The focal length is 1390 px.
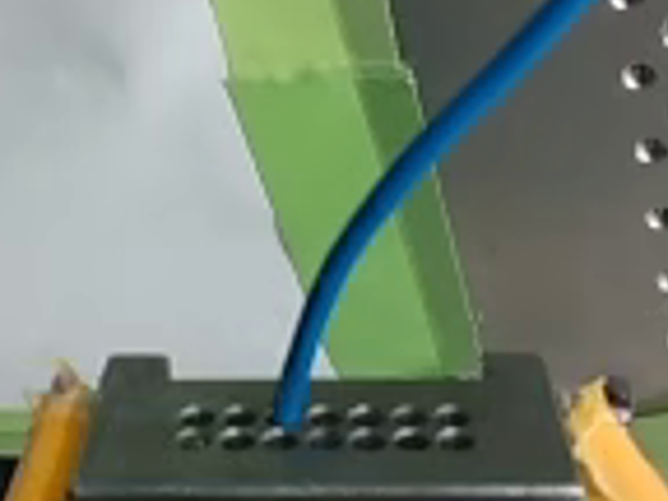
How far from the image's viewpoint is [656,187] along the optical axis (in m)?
0.314

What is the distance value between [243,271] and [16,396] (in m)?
0.113

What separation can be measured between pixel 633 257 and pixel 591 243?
0.034 feet

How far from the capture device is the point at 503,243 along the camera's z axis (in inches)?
13.28

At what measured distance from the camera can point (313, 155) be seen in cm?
33.0

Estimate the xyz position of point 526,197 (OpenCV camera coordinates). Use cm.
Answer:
(4.5, -1.2, 32.5)

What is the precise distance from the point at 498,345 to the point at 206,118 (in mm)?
98

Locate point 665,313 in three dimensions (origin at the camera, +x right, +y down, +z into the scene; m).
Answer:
(0.081, 0.015, 0.341)

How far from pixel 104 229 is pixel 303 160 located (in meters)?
0.068

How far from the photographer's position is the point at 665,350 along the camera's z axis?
351 mm

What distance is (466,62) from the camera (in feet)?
0.987

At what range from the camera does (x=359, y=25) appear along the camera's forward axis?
0.984 ft

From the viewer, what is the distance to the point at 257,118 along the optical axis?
32.6 cm

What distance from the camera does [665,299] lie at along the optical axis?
13.31 inches

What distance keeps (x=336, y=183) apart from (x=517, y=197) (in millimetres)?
43

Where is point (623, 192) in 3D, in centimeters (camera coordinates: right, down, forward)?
(6.6, -1.3, 31.8)

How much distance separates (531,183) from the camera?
32.2 cm
